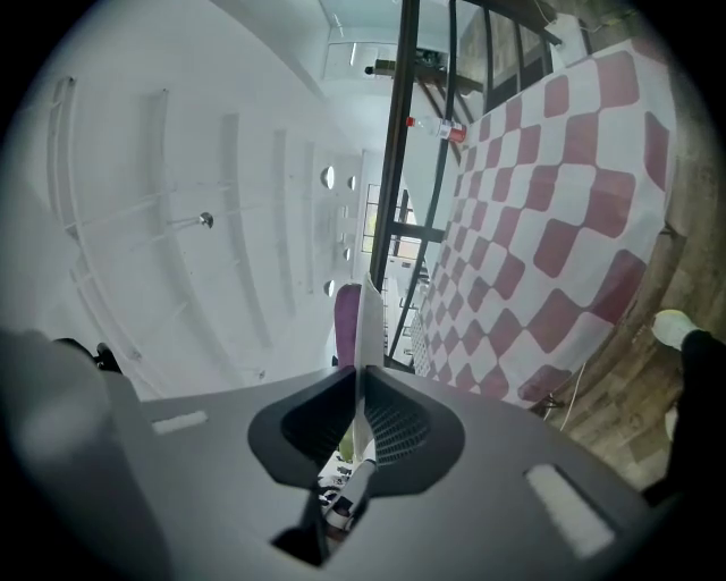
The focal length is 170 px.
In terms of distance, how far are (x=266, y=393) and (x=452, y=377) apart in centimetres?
54.1

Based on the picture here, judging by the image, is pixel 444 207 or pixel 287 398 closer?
pixel 287 398

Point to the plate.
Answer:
(369, 319)

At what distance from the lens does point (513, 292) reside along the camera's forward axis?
0.903 feet

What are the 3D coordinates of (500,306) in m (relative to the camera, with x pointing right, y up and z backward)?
(0.293, -0.041, -0.307)

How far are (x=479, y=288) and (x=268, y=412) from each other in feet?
1.597

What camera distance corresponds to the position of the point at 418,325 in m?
0.887

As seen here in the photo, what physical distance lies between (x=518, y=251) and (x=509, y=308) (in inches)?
4.50

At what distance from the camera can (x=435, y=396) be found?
0.227ft

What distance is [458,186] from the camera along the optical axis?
55.1 centimetres

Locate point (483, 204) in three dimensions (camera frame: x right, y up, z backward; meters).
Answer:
(0.337, 0.232, -0.394)

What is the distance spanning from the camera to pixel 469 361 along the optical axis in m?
0.385

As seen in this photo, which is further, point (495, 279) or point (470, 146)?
point (470, 146)

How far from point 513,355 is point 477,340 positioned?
0.128 metres

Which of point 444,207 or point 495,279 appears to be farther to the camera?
point 444,207

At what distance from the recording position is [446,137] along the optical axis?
0.435 meters

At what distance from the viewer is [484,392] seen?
0.293 metres

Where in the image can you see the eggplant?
(345,323)

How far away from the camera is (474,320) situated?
0.398 m
